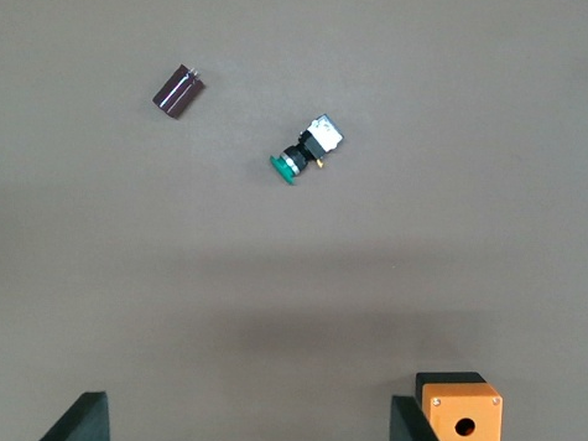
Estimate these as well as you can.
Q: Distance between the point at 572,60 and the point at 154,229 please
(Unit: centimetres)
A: 50.4 centimetres.
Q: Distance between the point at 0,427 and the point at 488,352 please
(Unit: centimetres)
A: 60.3 centimetres.
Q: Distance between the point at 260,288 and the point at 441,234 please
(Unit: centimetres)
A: 21.7 centimetres.
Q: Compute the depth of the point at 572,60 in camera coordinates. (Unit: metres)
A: 0.531 metres.
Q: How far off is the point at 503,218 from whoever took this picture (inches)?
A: 21.7 inches.
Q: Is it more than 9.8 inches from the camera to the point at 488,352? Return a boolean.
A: True
